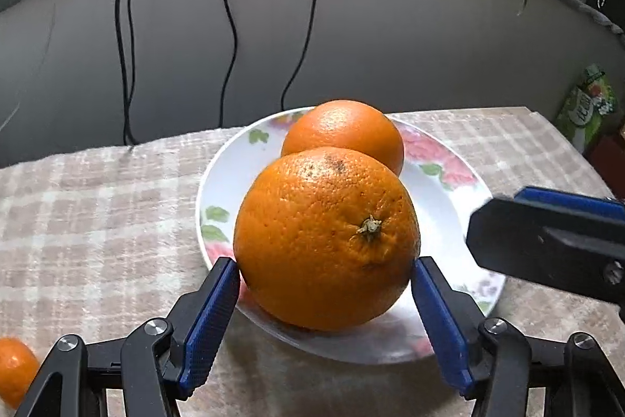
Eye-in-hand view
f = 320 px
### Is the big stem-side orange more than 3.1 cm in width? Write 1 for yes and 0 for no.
1

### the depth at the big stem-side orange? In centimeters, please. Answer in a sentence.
The big stem-side orange lies at roughly 9.9 cm from the camera.

